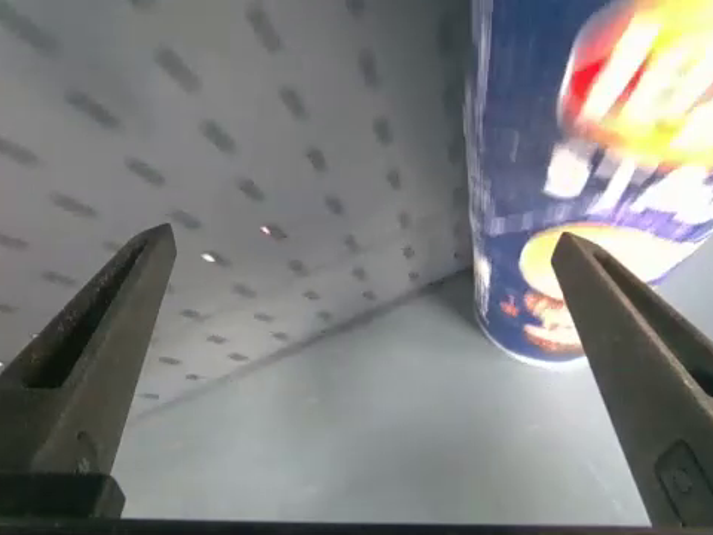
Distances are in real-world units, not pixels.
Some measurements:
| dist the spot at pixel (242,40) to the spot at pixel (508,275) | 4.5 inches |
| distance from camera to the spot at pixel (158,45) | 4.8 inches |
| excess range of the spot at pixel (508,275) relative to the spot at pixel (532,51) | 3.1 inches |
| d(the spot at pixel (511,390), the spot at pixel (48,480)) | 8.6 inches |
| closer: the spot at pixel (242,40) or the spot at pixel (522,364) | The spot at pixel (242,40) |
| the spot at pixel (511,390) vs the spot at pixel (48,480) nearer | The spot at pixel (48,480) |
